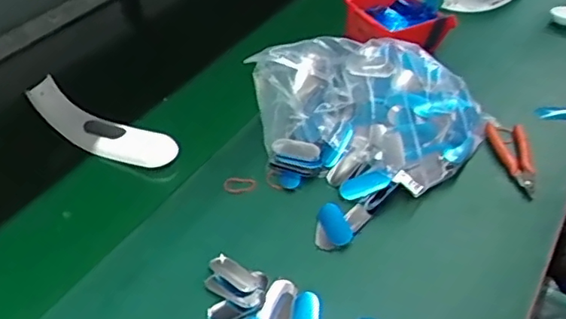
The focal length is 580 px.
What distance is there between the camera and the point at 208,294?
0.56 m

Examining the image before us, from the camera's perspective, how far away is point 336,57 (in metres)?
0.67

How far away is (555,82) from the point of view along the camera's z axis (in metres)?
0.92

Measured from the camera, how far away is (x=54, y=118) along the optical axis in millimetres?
727

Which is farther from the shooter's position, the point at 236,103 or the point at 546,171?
the point at 236,103

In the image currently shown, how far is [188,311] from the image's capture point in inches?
21.57

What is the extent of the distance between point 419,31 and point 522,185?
27.5 centimetres

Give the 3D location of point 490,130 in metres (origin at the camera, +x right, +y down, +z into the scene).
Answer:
(0.265, -0.037, 0.743)

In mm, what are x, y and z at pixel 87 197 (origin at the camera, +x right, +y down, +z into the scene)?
(-220, 43, 654)

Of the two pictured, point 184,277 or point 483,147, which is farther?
point 483,147

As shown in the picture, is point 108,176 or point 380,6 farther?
point 380,6

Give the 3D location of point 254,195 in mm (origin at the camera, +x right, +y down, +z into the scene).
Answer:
(-32, 42, 668)

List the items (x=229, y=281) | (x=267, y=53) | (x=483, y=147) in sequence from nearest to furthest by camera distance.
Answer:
(x=229, y=281), (x=267, y=53), (x=483, y=147)

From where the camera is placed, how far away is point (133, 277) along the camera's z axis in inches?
22.56

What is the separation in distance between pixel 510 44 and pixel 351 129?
15.03 inches

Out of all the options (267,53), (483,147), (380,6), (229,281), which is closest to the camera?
(229,281)

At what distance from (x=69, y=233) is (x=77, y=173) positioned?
71 mm

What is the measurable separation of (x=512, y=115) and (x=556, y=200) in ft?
1.04

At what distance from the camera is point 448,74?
700mm

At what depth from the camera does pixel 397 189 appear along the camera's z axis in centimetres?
63.9

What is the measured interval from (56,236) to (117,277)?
4.24 inches

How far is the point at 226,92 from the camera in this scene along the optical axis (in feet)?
2.58

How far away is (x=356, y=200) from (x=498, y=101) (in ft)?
1.33
